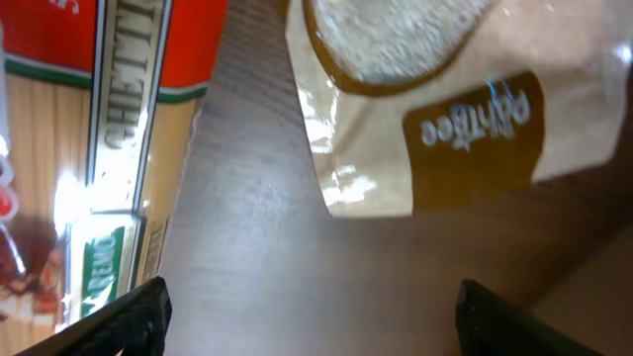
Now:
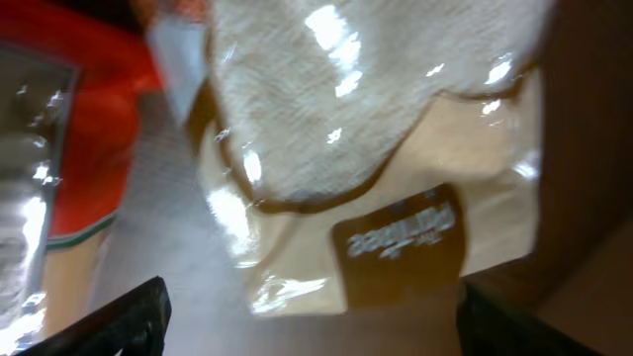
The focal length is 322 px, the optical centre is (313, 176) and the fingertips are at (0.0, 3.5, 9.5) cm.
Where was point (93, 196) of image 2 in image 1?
[193, 53]
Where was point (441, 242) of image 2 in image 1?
[515, 136]
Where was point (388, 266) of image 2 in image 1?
[458, 159]
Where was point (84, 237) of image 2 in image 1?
[184, 98]
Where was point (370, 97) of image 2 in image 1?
out of view
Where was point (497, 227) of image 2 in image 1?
[578, 123]
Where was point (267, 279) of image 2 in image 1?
[339, 168]
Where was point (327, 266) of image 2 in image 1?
[398, 156]
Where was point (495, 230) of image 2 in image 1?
[575, 127]
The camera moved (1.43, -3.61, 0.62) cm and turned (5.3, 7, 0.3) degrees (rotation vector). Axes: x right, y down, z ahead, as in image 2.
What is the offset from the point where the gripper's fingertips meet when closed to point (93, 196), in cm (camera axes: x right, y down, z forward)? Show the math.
In image 1: (193, 53)
Lens distortion: small
With the camera's turn undone = (193, 53) rotated by (-5.3, -7, -0.3) degrees = (150, 81)
Disparity in y = 81 − 196 = -115 px
Pixels from centre = 81 − 176 = -95 px
Depth = (focal length × move down − pixels from centre × move ahead) / disparity = (322 × (-3.61) − (-95) × 0.62) / (-115) = (-1162.42 − (-58.9)) / (-115) = -1103.52 / (-115) = 9.6 cm
Right of the camera = (x − centre x) × depth / focal length = (93 − 313) × 9.6 / 322 = -6.6 cm
Down from the camera = (y − centre y) × depth / focal length = (196 − 176) × 9.6 / 322 = 0.6 cm
Offset = (right, down, depth) − fingertips = (-6.6, 0.6, 9.6) − (0.0, 3.5, 9.5) = (-6.6, -2.9, 0.1) cm
Between the fingers? no
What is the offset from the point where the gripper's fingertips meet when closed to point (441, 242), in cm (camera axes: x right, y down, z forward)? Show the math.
In image 1: (515, 136)
Lens distortion: small
With the camera's turn undone = (515, 136) rotated by (-5.3, -7, -0.3) degrees = (463, 167)
Disparity in y = 167 − 242 = -75 px
Pixels from centre = 167 − 176 = -9 px
Depth = (focal length × move down − pixels from centre × move ahead) / disparity = (322 × (-3.61) − (-9) × 0.62) / (-75) = (-1162.42 − (-5.58)) / (-75) = -1156.84 / (-75) = 15.4 cm
Right of the camera = (x − centre x) × depth / focal length = (441 − 313) × 15.4 / 322 = 6.1 cm
Down from the camera = (y − centre y) × depth / focal length = (242 − 176) × 15.4 / 322 = 3.2 cm
Offset = (right, down, depth) − fingertips = (6.1, 3.2, 15.4) − (0.0, 3.5, 9.5) = (6.1, -0.3, 5.9) cm
Between the fingers? no
